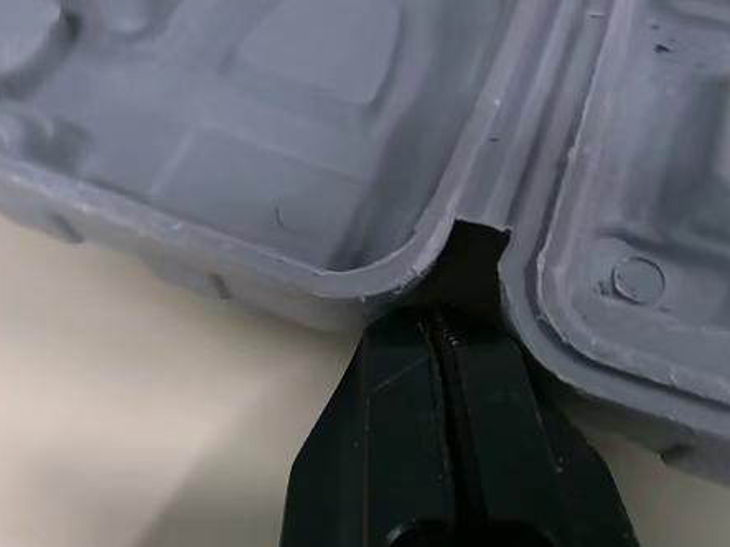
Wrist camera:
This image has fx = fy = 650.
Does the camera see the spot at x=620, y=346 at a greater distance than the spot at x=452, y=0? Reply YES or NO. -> NO
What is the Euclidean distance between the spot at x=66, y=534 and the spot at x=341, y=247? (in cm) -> 5.6
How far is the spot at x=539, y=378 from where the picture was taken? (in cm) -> 7.5
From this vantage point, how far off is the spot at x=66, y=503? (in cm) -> 9.1
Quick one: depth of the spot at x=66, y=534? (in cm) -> 8.9
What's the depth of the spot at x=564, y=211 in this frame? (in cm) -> 8.4
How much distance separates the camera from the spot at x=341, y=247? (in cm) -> 9.5
